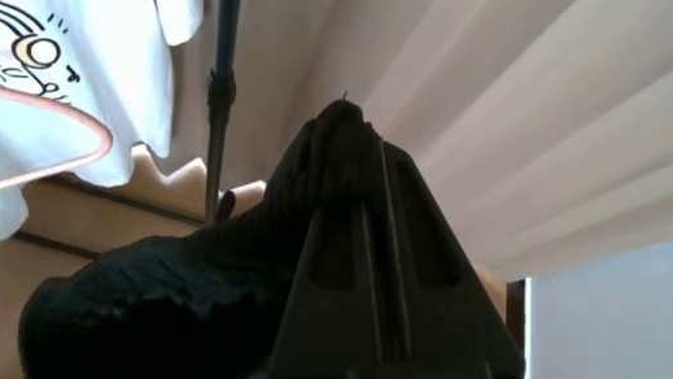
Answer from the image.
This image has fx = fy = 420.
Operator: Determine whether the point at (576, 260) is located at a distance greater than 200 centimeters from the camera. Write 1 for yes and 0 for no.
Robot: 0
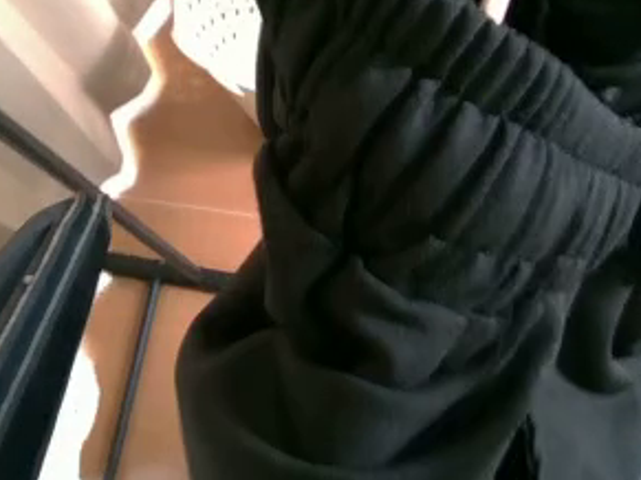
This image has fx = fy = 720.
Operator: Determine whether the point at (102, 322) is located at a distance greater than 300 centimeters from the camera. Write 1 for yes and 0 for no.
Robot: 0
